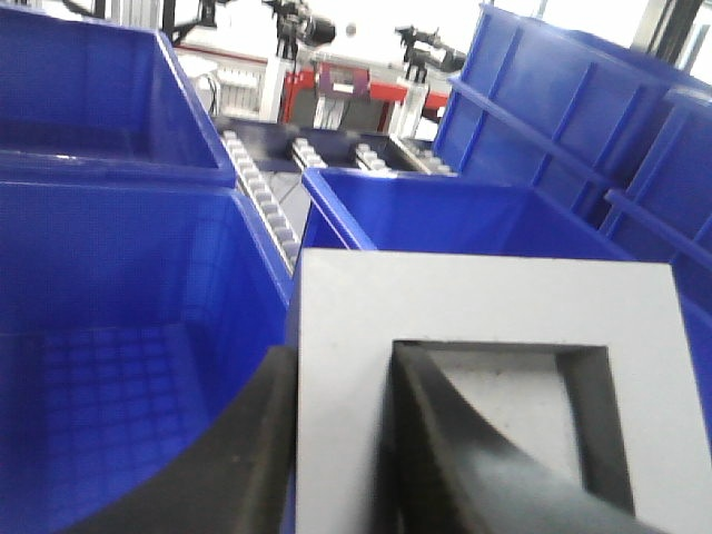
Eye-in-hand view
- hey which is further back, the surface at (703, 347) or the surface at (381, 480)
- The surface at (703, 347).
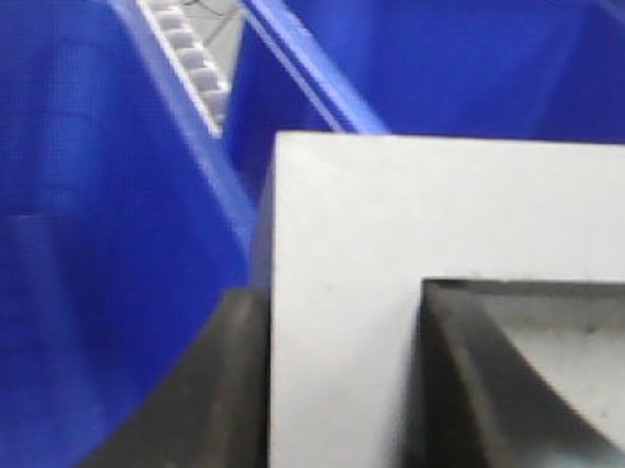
- hey which is further back, the surface at (303, 387) or the surface at (24, 207)
- The surface at (24, 207).
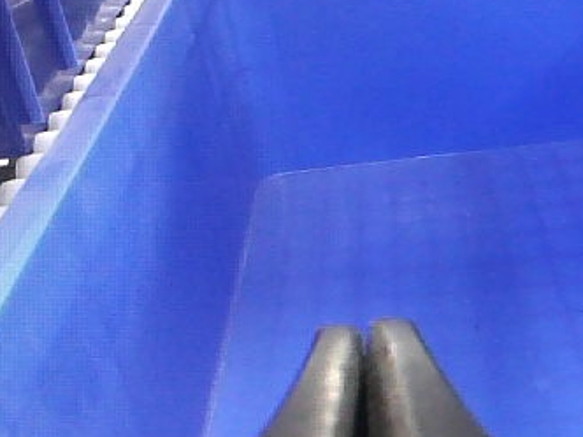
- hey which is further back, the surface at (561, 311) or the surface at (452, 9)
- The surface at (452, 9).
